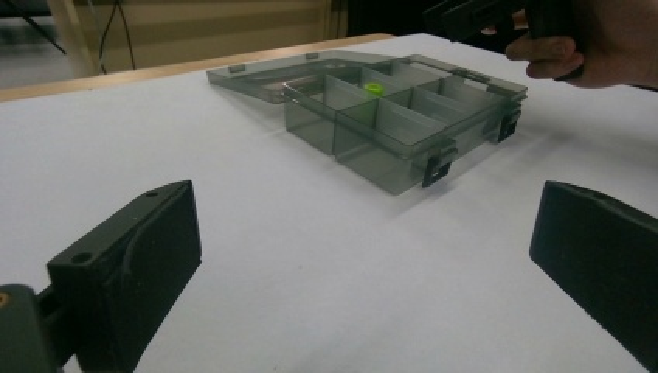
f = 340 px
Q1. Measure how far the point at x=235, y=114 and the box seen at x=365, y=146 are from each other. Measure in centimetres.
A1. about 14.8 centimetres

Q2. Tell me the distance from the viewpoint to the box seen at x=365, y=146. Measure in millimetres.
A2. about 235 millimetres

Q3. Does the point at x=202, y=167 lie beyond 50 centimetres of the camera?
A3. no

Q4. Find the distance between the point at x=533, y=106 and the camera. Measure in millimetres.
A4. about 399 millimetres

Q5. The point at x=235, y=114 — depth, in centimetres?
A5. about 32.0 centimetres

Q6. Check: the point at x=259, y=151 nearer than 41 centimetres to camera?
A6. yes

